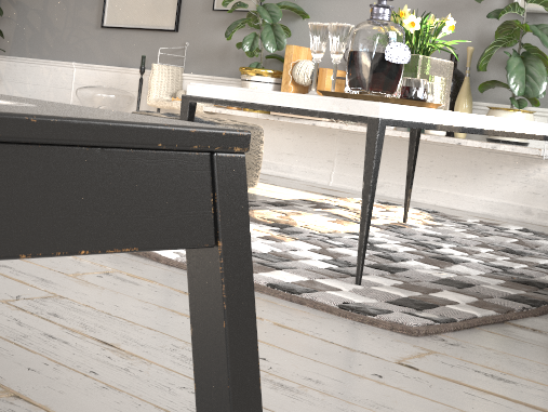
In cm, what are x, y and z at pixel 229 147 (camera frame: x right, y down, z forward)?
(-3, -5, 74)

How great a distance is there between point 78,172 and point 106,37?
680cm

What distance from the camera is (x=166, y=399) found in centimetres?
152

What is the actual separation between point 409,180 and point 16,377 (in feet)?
9.34

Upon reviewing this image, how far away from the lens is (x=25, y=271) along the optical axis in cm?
230

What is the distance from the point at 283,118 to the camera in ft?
19.0

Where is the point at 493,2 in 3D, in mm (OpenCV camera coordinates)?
(1192, -1111, 5294)

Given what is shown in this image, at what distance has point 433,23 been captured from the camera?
11.2 feet

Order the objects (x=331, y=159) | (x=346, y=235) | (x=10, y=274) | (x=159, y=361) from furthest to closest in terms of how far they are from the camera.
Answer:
(x=331, y=159)
(x=346, y=235)
(x=10, y=274)
(x=159, y=361)

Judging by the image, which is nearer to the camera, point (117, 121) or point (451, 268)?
point (117, 121)

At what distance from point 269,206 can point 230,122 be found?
31.1 inches

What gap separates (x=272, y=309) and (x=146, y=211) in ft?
5.24

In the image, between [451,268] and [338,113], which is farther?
[451,268]

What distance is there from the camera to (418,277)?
9.55ft

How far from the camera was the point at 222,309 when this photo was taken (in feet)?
2.45

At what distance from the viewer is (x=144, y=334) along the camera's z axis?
1.88 metres

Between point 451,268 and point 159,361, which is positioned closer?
point 159,361

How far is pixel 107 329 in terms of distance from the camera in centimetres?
188

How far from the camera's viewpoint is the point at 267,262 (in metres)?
2.81

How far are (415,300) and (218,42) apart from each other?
4.26 metres

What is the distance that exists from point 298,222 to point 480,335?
1.50 metres

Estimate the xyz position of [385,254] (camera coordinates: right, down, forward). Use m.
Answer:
(0.36, 0.16, 3.24)

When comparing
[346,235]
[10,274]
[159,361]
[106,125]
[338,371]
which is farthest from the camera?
[346,235]
